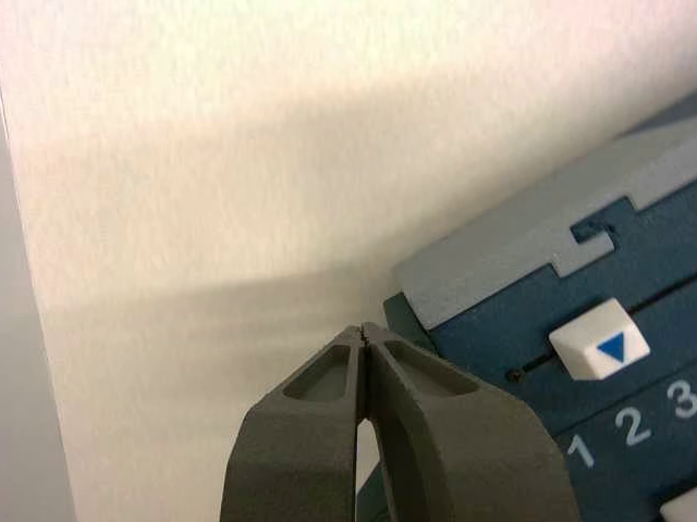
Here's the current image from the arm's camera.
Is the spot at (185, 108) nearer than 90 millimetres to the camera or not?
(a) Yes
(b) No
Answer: (b) No
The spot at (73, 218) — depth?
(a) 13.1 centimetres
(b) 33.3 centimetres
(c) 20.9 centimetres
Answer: (c) 20.9 centimetres
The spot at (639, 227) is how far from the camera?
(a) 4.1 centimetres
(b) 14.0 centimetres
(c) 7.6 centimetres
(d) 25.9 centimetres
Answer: (b) 14.0 centimetres
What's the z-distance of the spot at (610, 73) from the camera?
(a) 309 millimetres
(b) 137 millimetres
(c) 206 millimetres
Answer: (c) 206 millimetres
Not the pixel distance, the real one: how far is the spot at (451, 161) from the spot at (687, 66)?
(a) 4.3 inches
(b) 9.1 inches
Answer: (a) 4.3 inches
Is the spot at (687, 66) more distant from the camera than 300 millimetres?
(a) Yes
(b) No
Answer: (b) No
